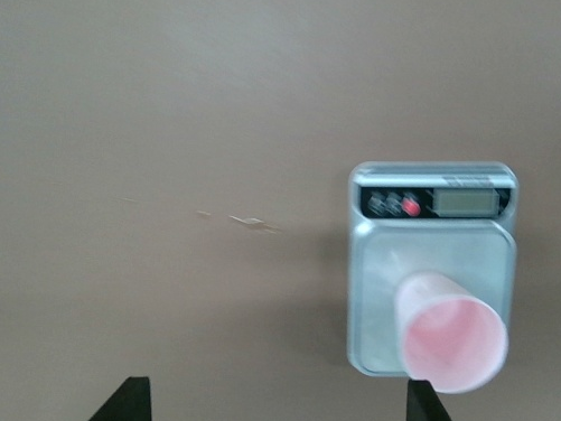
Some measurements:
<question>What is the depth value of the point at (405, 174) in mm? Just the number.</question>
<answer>381</answer>
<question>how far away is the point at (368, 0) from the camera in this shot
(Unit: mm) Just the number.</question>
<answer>372</answer>
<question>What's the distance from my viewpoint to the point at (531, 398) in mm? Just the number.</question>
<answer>428</answer>
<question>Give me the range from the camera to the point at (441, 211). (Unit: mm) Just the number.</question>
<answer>381</answer>
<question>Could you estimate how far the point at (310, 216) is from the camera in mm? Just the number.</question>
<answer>412</answer>
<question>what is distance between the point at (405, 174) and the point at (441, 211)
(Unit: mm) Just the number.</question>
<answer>47</answer>
